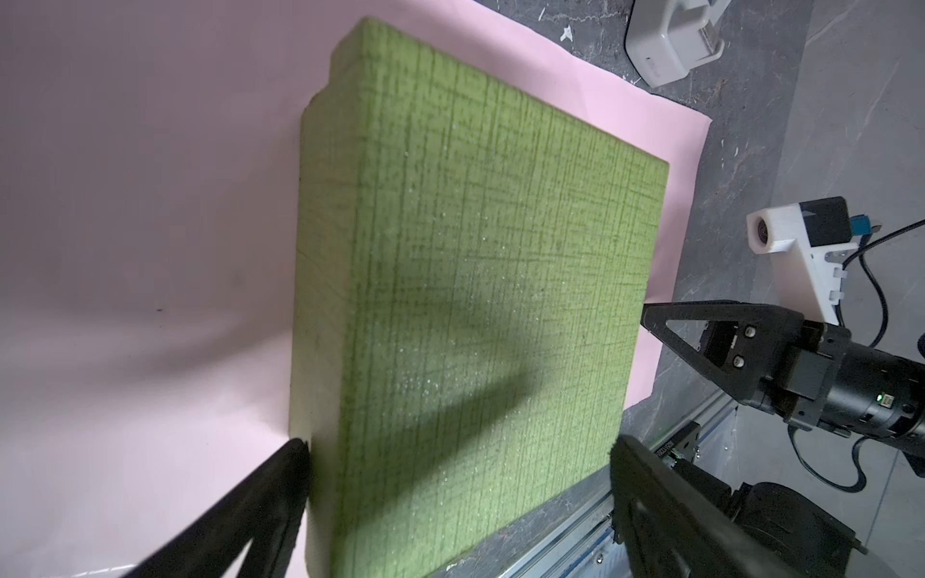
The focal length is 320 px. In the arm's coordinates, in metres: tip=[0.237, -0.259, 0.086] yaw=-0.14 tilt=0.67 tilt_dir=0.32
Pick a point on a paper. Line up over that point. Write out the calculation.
Paper: pixel (155, 97)
Where the gripper would land: (459, 461)
Offset right in the picture ≈ -0.062 m
Offset up in the picture ≈ 0.098 m
Picture right, in the arm's axes = (cos(yaw), sin(yaw)) = (cos(-0.14), sin(-0.14)) = (0.990, -0.140)
Picture up, in the arm's axes = (-sin(yaw), cos(yaw)) = (0.140, 0.990)
Move = offset right × picture right + offset up × picture up = -0.062 × (0.990, -0.140) + 0.098 × (0.140, 0.990) = (-0.048, 0.106) m
New position = tip + move = (0.237, -0.259) + (-0.048, 0.106) = (0.189, -0.153) m
Distance to move = √((-0.048)² + 0.106²) = 0.116 m
Already lined up (within 0.02 m)? 0.116 ≥ 0.02, so no
